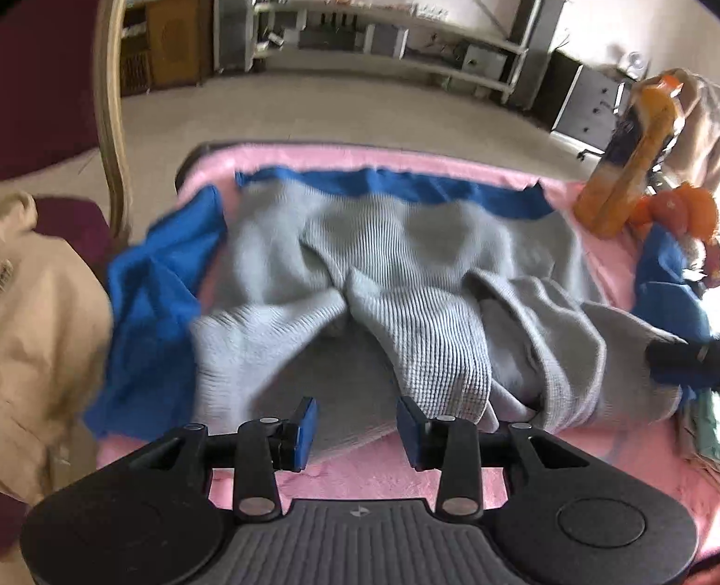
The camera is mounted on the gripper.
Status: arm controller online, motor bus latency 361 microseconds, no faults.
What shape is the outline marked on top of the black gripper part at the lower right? Oval
what depth is point (168,403) at
A rough figure will do. About 20 centimeters
which is nearer, the pink blanket at (381,474) or point (438,127) The pink blanket at (381,474)
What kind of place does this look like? An indoor room with a carpeted floor
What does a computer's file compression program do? It makes files take up less storage space by encoding their data more efficiently.
Quick one: depth of point (537,59)? A rough figure will do. About 166 centimeters
Point (175,379) or point (559,456), farther from camera? Point (175,379)
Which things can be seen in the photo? There are grey, blue and tan cloths or garments, a pink covering, an orange bottle-like object, a shelf unit and black gripper parts.
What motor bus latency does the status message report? The status message reports a motor bus latency of 361 microseconds.
